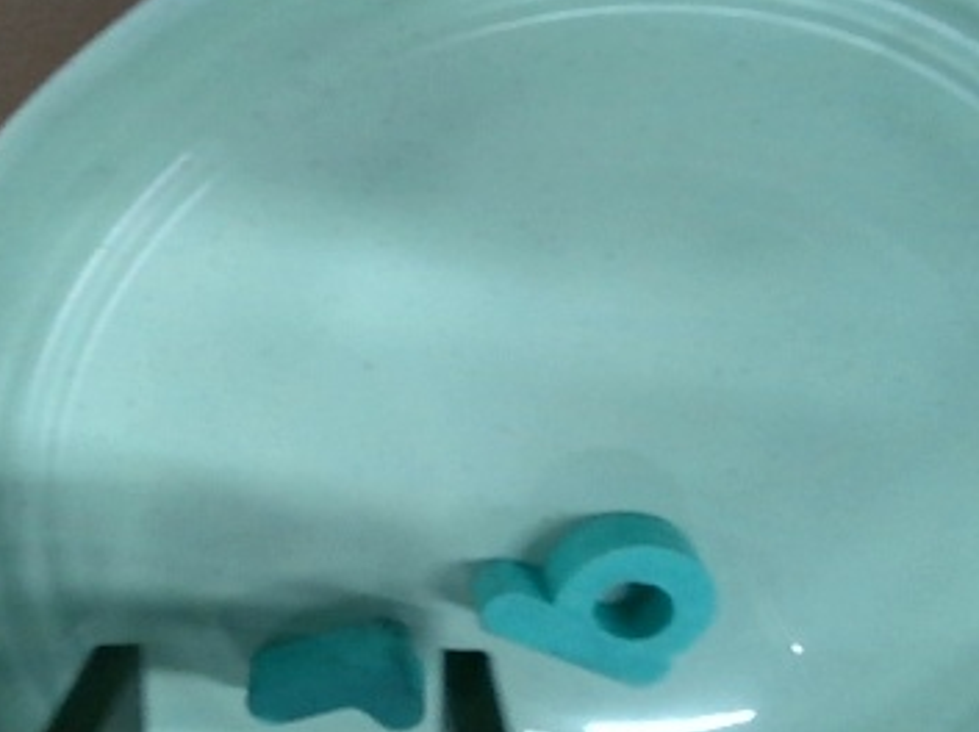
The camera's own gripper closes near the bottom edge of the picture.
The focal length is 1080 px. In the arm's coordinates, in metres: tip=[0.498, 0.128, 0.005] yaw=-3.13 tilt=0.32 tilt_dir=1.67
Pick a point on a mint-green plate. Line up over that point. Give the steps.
Mint-green plate: pixel (739, 170)
Spot straight below the gripper: (296, 710)
Error right in the picture ≈ 0.058 m
Error up in the picture ≈ 0.084 m
Picture right, in the arm's axes = (cos(yaw), sin(yaw)) = (cos(-3.13), sin(-3.13)) = (-1.000, -0.012)
Picture up, in the arm's axes = (-sin(yaw), cos(yaw)) = (0.012, -1.000)
Move = error right × picture right + error up × picture up = 0.058 × (-1.000, -0.012) + 0.084 × (0.012, -1.000) = (-0.057, -0.085) m
New position = tip + move = (0.498, 0.128) + (-0.057, -0.085) = (0.441, 0.043) m
Distance to move = √((-0.057)² + (-0.085)²) = 0.102 m
Lined up before moving (within 0.02 m)? 0.102 ≥ 0.02, so no
